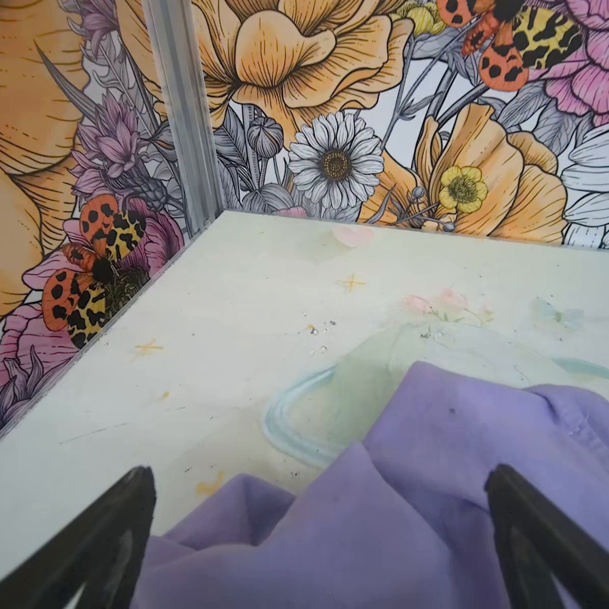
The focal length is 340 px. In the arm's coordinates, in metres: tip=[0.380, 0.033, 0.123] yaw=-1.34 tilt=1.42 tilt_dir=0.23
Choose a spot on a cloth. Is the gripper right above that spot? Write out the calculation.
Cloth: at (383, 538)
Where the gripper would land: (318, 539)
Error right in the image ≈ 0.021 m
Error up in the image ≈ 0.002 m
Image right, in the arm's axes = (cos(yaw), sin(yaw)) = (cos(-1.34), sin(-1.34)) = (0.229, -0.973)
Image up, in the arm's axes = (-sin(yaw), cos(yaw)) = (0.973, 0.229)
Move = error right × image right + error up × image up = 0.021 × (0.229, -0.973) + 0.002 × (0.973, 0.229) = (0.007, -0.020) m
New position = tip + move = (0.380, 0.033) + (0.007, -0.020) = (0.387, 0.013) m
Length of the move = √(0.007² + (-0.020)²) = 0.021 m
Lined up (within 0.02 m)? 0.021 ≥ 0.02, so no
